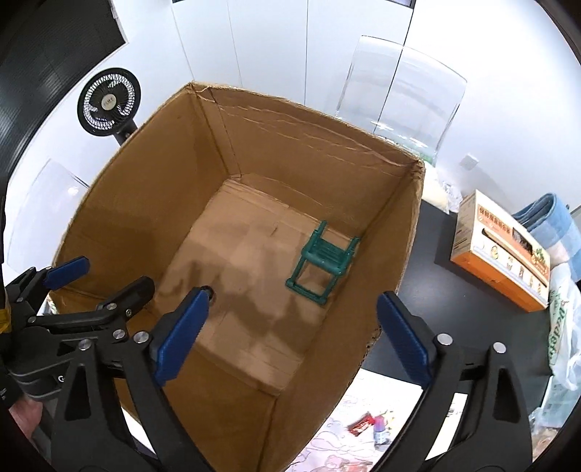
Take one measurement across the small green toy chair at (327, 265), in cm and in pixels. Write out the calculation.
Actual span ≈ 6.4 cm
Edges: (301, 252), (344, 274)
Span in pixels = √((344 − 301)² + (274 − 252)²) = 48 px
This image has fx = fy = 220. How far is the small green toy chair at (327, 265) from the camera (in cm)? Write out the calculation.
Depth = focal length × actual span ÷ span in pixels = 220 × 6.4 ÷ 48 = 29.3 cm
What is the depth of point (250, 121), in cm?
24.6
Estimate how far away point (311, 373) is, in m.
0.194
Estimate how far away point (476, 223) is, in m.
0.303
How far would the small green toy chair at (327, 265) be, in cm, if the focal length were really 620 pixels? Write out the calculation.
Depth = focal length × actual span ÷ span in pixels = 620 × 6.4 ÷ 48 = 82.7 cm
